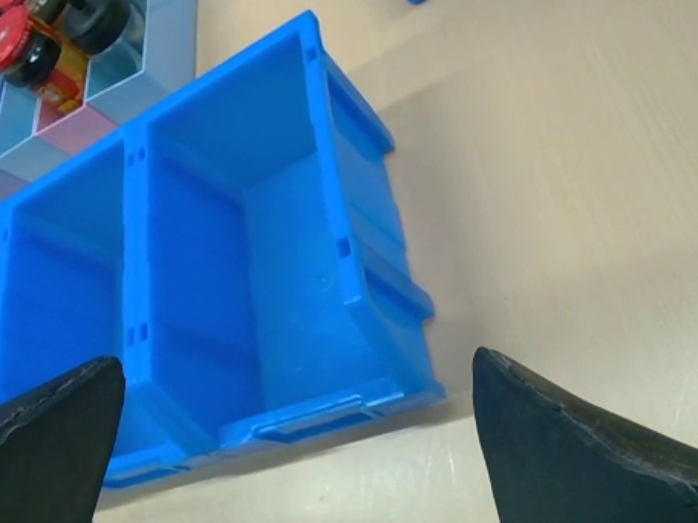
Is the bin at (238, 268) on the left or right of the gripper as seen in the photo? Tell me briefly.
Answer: Pretty sure it's left.
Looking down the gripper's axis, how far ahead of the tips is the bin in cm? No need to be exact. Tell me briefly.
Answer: 23 centimetres ahead.
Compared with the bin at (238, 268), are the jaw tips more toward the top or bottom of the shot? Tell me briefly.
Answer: The jaw tips are nearer the bottom of the shot than the bin at (238, 268).
